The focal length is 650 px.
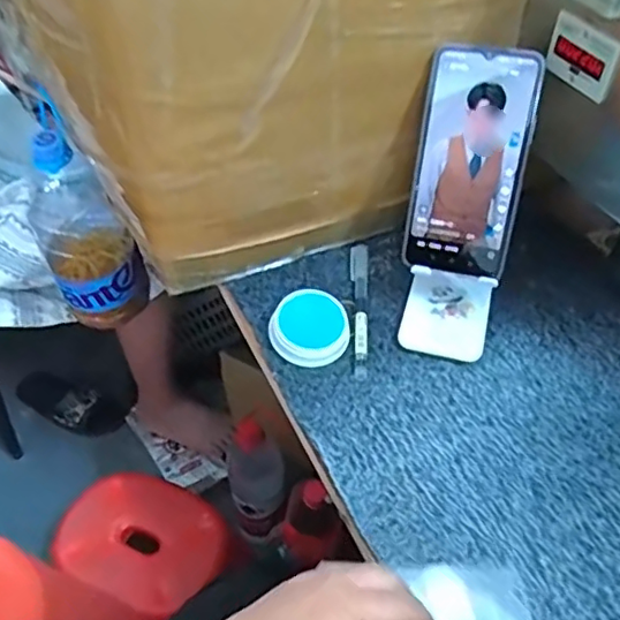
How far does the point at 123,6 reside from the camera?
1.324ft

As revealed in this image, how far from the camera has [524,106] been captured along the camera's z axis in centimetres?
45.6

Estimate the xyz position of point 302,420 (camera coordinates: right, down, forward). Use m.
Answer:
(-0.005, 0.080, 0.475)

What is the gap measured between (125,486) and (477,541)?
723mm

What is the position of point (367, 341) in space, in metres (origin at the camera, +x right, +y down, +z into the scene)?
(0.045, 0.025, 0.518)

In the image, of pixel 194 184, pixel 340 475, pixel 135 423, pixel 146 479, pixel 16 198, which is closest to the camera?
pixel 340 475

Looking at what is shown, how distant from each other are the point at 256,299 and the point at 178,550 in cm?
57.0

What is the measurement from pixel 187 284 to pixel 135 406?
0.73 m

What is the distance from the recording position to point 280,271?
573mm

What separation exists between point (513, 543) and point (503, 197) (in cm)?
23.9

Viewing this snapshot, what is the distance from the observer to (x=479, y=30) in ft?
1.54

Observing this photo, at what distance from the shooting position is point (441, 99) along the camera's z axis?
469mm

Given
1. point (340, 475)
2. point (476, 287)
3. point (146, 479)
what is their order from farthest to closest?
point (146, 479) > point (476, 287) > point (340, 475)

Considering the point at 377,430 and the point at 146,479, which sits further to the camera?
the point at 146,479

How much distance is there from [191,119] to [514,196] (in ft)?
0.78

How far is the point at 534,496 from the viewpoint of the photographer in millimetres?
437

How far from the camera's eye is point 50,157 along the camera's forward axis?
609 mm

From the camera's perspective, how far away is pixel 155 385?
48.01 inches

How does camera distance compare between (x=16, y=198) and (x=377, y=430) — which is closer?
(x=377, y=430)

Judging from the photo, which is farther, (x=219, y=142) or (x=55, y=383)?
(x=55, y=383)

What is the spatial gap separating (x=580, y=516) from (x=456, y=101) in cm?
29.6

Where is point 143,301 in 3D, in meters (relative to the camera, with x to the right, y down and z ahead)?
(-0.197, -0.010, 0.773)

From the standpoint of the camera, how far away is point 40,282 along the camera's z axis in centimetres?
93.6
